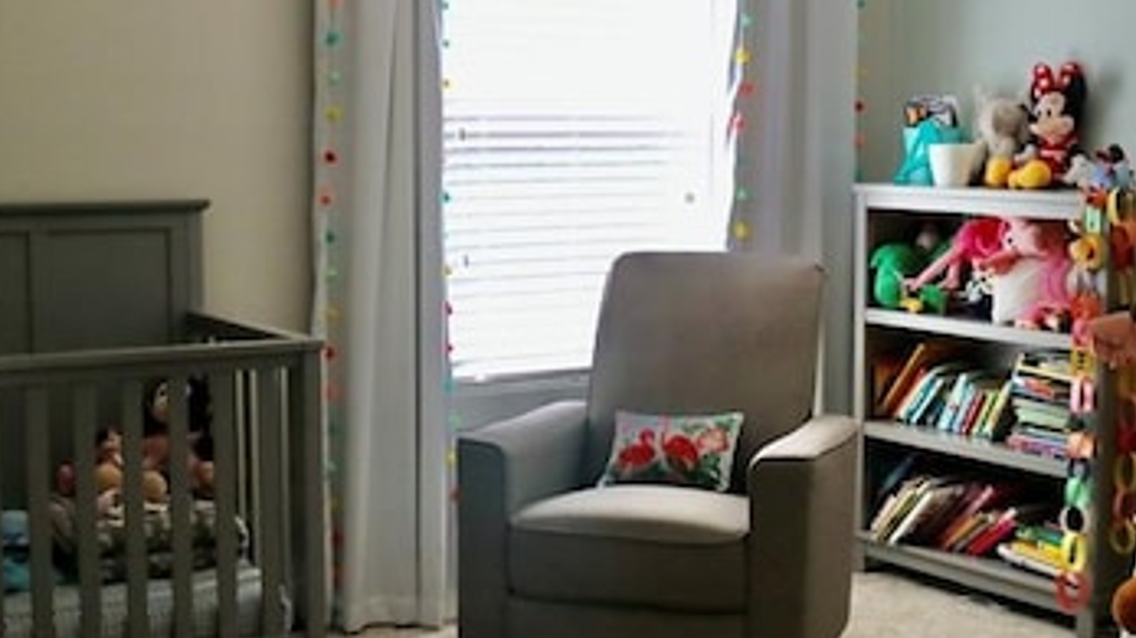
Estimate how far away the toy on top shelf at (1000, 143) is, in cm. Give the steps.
Opposite edges: (998, 92), (998, 186)
Real size ≈ 24.3 cm
Size in pixels = 186 − 92 = 94 px
Focal length ≈ 1820 px
Distance from the camera = focal length × real size ÷ size in pixels = 1820 × 24.3 ÷ 94 = 470.5 cm
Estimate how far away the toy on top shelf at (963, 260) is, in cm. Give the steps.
Opposite edges: (986, 217), (916, 295)
Real size ≈ 27.1 cm
Size in pixels = √((986 − 916)² + (295 − 217)²) = 105 px
Distance from the camera = focal length × real size ÷ size in pixels = 1820 × 27.1 ÷ 105 = 469.7 cm
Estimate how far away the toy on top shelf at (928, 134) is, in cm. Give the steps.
Opposite edges: (927, 95), (927, 185)
Real size ≈ 24.0 cm
Size in pixels = 185 − 95 = 90 px
Distance from the camera = focal length × real size ÷ size in pixels = 1820 × 24.0 ÷ 90 = 485.3 cm
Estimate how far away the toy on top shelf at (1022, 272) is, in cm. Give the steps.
Opposite edges: (1027, 218), (1027, 327)
Real size ≈ 26.8 cm
Size in pixels = 327 − 218 = 109 px
Distance from the camera = focal length × real size ÷ size in pixels = 1820 × 26.8 ÷ 109 = 447.5 cm
